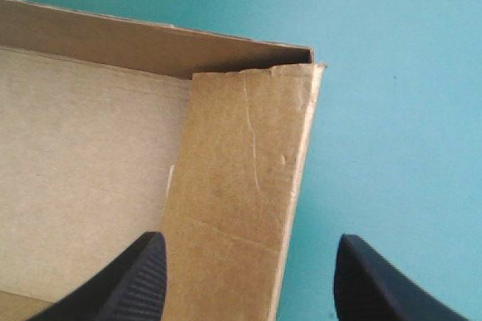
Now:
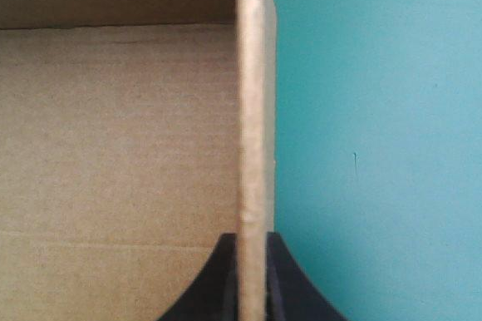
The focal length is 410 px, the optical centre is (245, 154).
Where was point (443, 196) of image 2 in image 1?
out of view
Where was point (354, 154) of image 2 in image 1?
[394, 82]
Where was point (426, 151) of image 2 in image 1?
[474, 86]
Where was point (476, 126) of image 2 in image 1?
out of view
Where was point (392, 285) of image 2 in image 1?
[423, 229]
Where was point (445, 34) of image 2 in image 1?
out of view
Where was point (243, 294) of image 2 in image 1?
moved
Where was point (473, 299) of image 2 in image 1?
out of view
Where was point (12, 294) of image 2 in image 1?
out of view
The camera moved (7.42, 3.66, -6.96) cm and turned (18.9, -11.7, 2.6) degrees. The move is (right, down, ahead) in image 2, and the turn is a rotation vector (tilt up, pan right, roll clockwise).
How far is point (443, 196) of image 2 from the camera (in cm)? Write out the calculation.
In image 1: out of view, so can't triangulate
Estimated depth ≈ 30.5 cm
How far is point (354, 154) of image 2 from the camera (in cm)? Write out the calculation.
In image 1: (394, 82)
Lens distortion: small
Corrected for the turn = (394, 82) rotated by (-18.9, 11.7, -2.6) degrees = (496, 209)
Disparity in x = 496 - 354 = 142 px
Pixels from centre = 496 - 245 = 251 px
Depth = (focal length · move right - pixels from centre · move ahead) / disparity = (410 · 7.42 - 251 · (-6.96)) / 142 = (3042.2 - (-1746.96)) / 142 = 4789.16 / 142 = 33.7 cm
